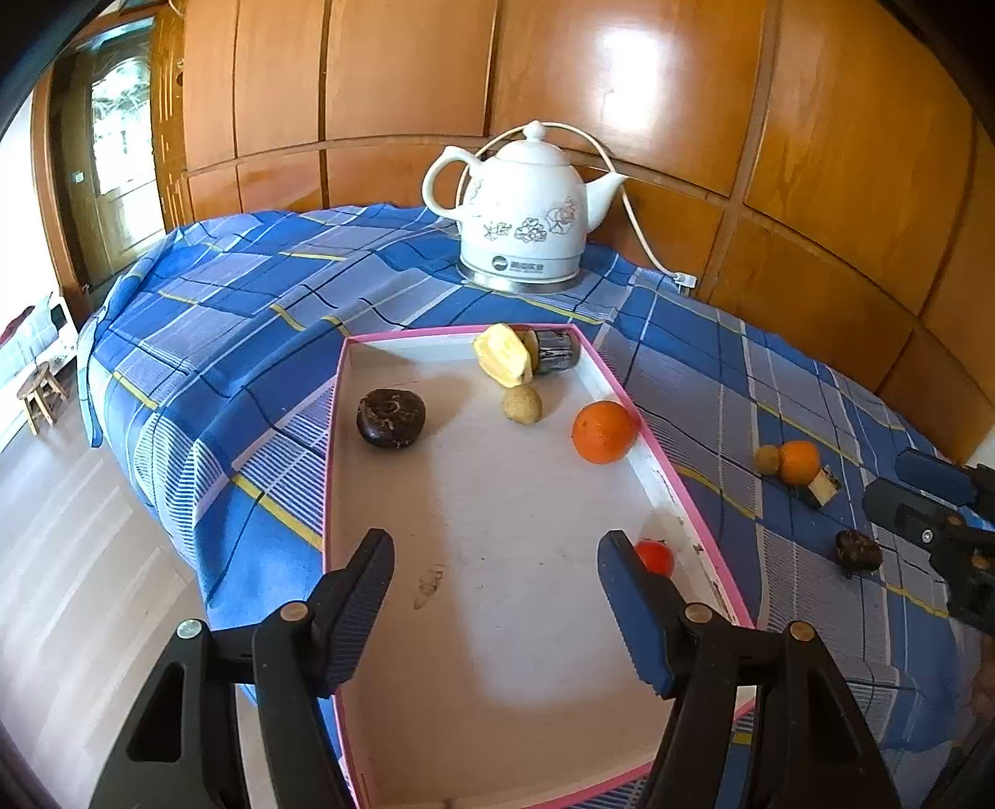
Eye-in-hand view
Would the red tomato at 655,556 need a longer hook than the white kettle to pull it in to the camera?

No.

Which way would a fan aimed from the dark round fruit at 390,419 at the red tomato at 655,556 push the air, right or left as seen by the camera?

Right.

For which would a laser rangefinder at the camera measure a shorter light flight time: the dark round fruit at 390,419 or the white kettle?

The dark round fruit.

When a scanner sweeps this picture from top to bottom, does it reach the red tomato at 655,556 later than the small tan fruit at 521,405?

Yes.

If the dark round fruit at 390,419 tows the red tomato at 655,556 behind it, which way is the pair heading in the image, left or right?

Left.

